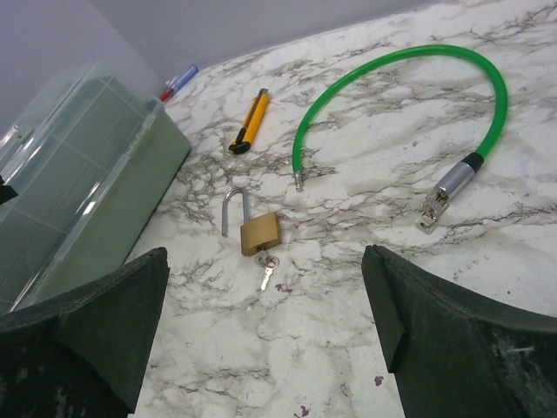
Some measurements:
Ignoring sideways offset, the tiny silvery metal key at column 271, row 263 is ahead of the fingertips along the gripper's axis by 0.15 metres.
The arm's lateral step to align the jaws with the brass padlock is 0.02 metres to the left.
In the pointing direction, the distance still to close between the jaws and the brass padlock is 0.19 metres.
